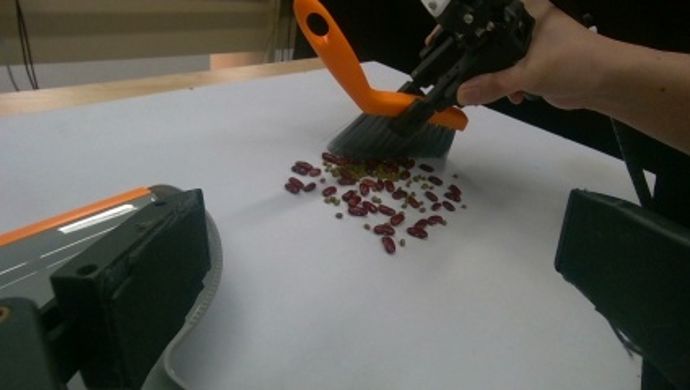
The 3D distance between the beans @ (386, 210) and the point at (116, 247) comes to 25.2 centimeters.
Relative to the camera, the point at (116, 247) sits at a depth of 6.2 centimeters.
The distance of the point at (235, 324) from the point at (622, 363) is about 23.8 centimeters.
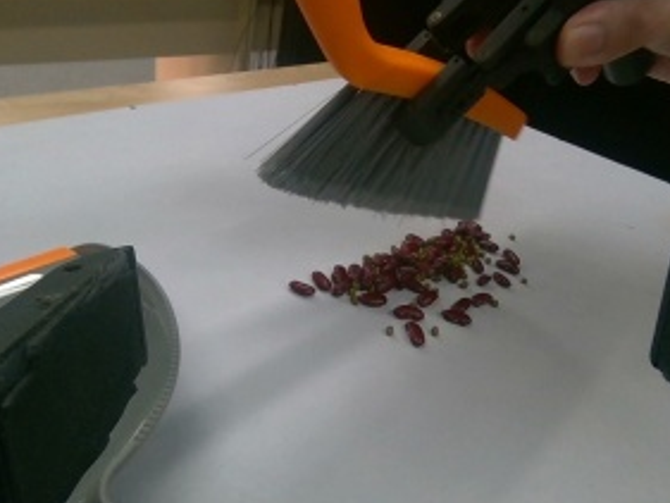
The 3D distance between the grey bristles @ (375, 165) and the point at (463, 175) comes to 5.7 centimeters.
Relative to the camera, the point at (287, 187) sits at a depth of 23.3 centimeters.
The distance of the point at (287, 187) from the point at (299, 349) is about 7.8 centimeters.
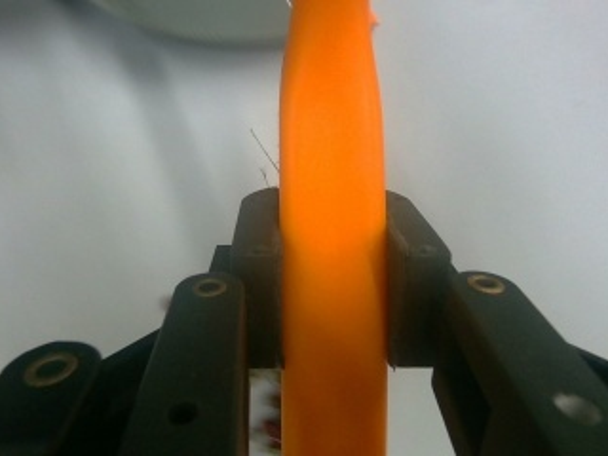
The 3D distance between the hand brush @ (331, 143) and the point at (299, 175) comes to 0.8 centimeters.
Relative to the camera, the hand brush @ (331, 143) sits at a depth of 7.0 centimeters.
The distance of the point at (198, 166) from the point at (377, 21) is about 13.7 centimeters.
